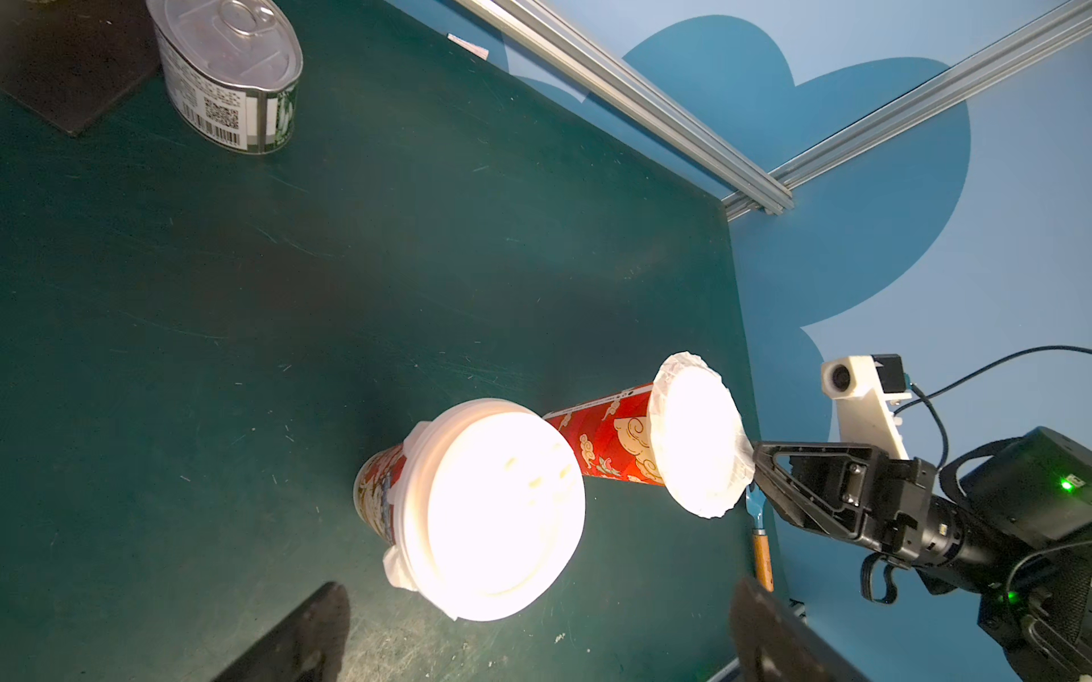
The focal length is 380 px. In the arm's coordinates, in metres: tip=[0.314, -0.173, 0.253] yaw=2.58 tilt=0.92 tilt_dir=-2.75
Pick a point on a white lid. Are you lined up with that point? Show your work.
White lid: pixel (703, 450)
Spot straight below the gripper: (435, 543)
Error right in the image ≈ 0.195 m
Error up in the image ≈ 0.035 m
Image right, in the arm's axes = (cos(yaw), sin(yaw)) = (cos(2.58), sin(2.58)) = (-0.846, 0.533)
Image up, in the arm's axes = (-sin(yaw), cos(yaw)) = (-0.533, -0.846)
Move = error right × image right + error up × image up = 0.195 × (-0.846, 0.533) + 0.035 × (-0.533, -0.846) = (-0.184, 0.074) m
New position = tip + move = (0.314, -0.173) + (-0.184, 0.074) = (0.130, -0.099) m
Distance to move = √((-0.184)² + 0.074²) = 0.198 m
Lined up (within 0.02 m)? 0.198 ≥ 0.02, so no
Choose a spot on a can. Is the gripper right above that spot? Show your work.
Can: pixel (229, 46)
Spot straight below the gripper: (435, 543)
Error right in the image ≈ -0.102 m
Error up in the image ≈ 0.257 m
Image right, in the arm's axes = (cos(yaw), sin(yaw)) = (cos(2.58), sin(2.58)) = (-0.846, 0.533)
Image up, in the arm's axes = (-sin(yaw), cos(yaw)) = (-0.533, -0.846)
Move = error right × image right + error up × image up = -0.102 × (-0.846, 0.533) + 0.257 × (-0.533, -0.846) = (-0.051, -0.272) m
New position = tip + move = (0.314, -0.173) + (-0.051, -0.272) = (0.263, -0.445) m
Distance to move = √((-0.051)² + (-0.272)²) = 0.277 m
Lined up (within 0.02 m)? 0.277 ≥ 0.02, so no
